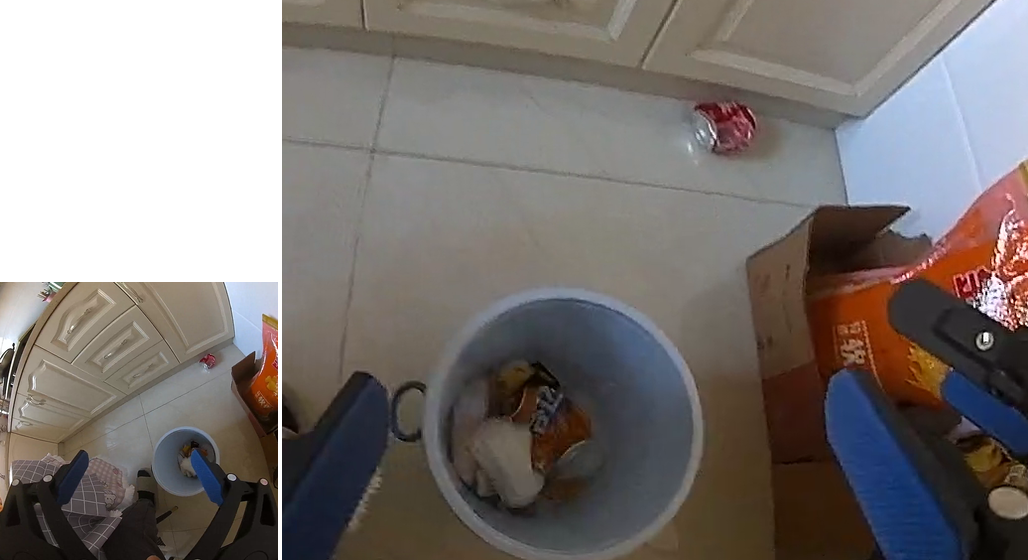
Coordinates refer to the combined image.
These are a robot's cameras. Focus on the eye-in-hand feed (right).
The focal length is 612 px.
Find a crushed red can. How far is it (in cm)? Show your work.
Pixel: (723, 127)
Edges: (692, 128), (757, 128)
Size in pixels = 757 - 692 = 65 px
True size: about 10.8 cm
Depth = focal length * true size / size in pixels = 612 * 10.8 / 65 = 101.7 cm
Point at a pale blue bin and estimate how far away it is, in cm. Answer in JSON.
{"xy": [681, 442], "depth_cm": 53.3}
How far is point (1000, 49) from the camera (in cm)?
68.3
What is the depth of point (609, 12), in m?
0.777
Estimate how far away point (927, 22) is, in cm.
75.4
